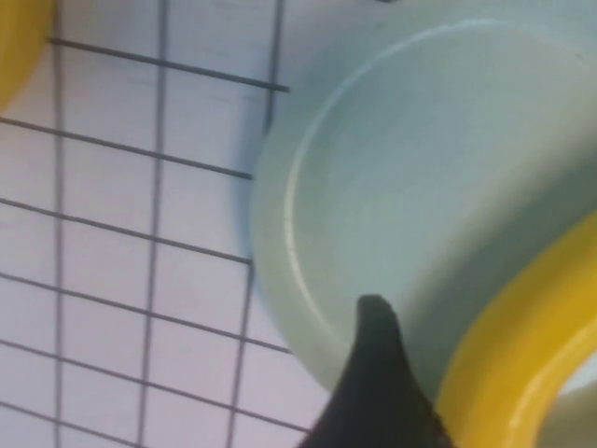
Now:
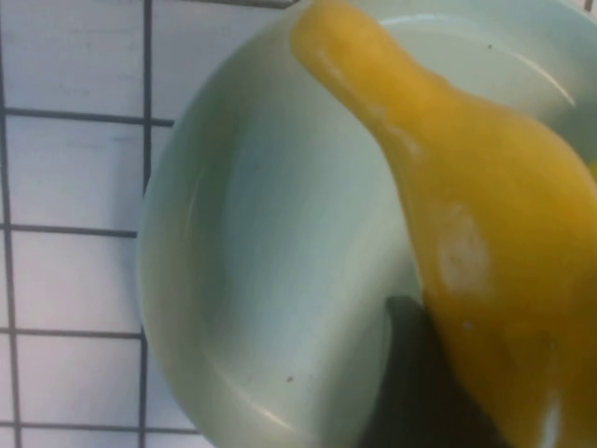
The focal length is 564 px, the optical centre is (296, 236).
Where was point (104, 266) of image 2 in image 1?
[225, 198]
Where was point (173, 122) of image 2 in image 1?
[291, 87]
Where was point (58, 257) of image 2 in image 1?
[191, 186]
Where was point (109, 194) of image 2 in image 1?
[235, 141]
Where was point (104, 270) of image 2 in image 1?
[224, 201]
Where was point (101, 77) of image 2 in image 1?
[240, 46]
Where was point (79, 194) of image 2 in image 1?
[213, 138]
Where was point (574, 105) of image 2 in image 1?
out of view
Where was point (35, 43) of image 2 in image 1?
[195, 15]
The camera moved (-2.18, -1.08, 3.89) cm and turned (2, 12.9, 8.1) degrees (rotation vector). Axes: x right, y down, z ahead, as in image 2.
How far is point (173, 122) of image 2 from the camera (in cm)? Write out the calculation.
In image 1: (291, 87)
Lens distortion: small
Corrected for the turn = (291, 87) rotated by (-2, -12.9, -8.1) degrees = (142, 115)
Parallax in x = 142 - 173 = -31 px
Pixels from centre = 142 - 296 = -154 px
Depth = (focal length · move right - pixels from centre · move ahead) / parallax = (564 · (-2.18) - (-154) · 3.89) / (-31) = (-1229.52 - (-599.06)) / (-31) = -630.46 / (-31) = 20.3 cm
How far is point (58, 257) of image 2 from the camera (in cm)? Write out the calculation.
In image 1: (191, 186)
Lens distortion: small
Corrected for the turn = (191, 186) rotated by (-2, -12.9, -8.1) degrees = (47, 229)
Parallax in y = 229 - 257 = -28 px
Pixels from centre = 229 - 236 = -7 px
Depth = (focal length · move down - pixels from centre · move ahead) / parallax = (564 · (-1.08) - (-7) · 3.89) / (-28) = (-609.12 - (-27.23)) / (-28) = -581.89 / (-28) = 20.8 cm
